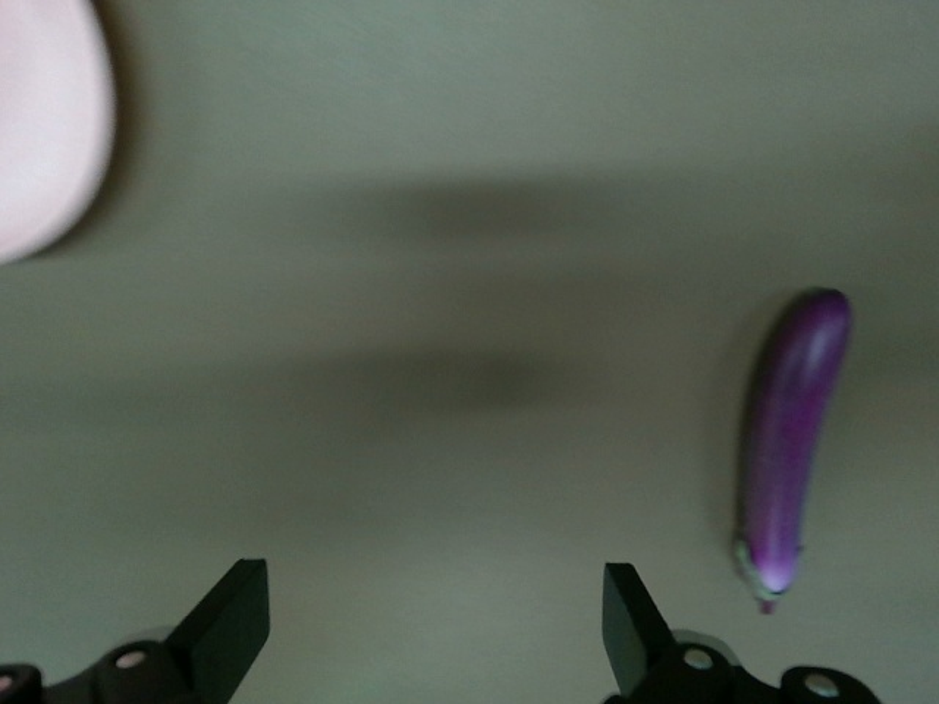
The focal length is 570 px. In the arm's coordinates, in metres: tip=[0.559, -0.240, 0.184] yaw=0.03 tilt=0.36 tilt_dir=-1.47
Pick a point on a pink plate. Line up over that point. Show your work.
Pink plate: pixel (56, 81)
Spot straight below the gripper: (445, 326)
Gap right in the image ~ -0.177 m
Gap up in the image ~ 0.134 m
Image right, in the arm's axes = (cos(yaw), sin(yaw)) = (cos(0.03), sin(0.03)) = (1.000, 0.030)
Image up, in the arm's axes = (-sin(yaw), cos(yaw)) = (-0.030, 1.000)
Move = gap right * image right + gap up * image up = -0.177 * (1.000, 0.030) + 0.134 * (-0.030, 1.000) = (-0.181, 0.129) m
Goal = tip + move = (0.559, -0.240) + (-0.181, 0.129) = (0.378, -0.111) m
Distance to move = sqrt((-0.181)**2 + 0.129**2) = 0.222 m
Lined up already (within 0.02 m)? 0.222 >= 0.02, so no
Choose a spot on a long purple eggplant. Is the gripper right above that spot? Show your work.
Long purple eggplant: pixel (803, 352)
Spot straight below the gripper: (445, 326)
Gap right in the image ~ 0.202 m
Gap up in the image ~ -0.011 m
Image right, in the arm's axes = (cos(yaw), sin(yaw)) = (cos(0.03), sin(0.03)) = (1.000, 0.030)
Image up, in the arm's axes = (-sin(yaw), cos(yaw)) = (-0.030, 1.000)
Move = gap right * image right + gap up * image up = 0.202 * (1.000, 0.030) + (-0.011) * (-0.030, 1.000) = (0.202, -0.005) m
Goal = tip + move = (0.559, -0.240) + (0.202, -0.005) = (0.761, -0.245) m
Distance to move = sqrt(0.202**2 + (-0.005)**2) = 0.202 m
Lined up (within 0.02 m)? 0.202 >= 0.02, so no
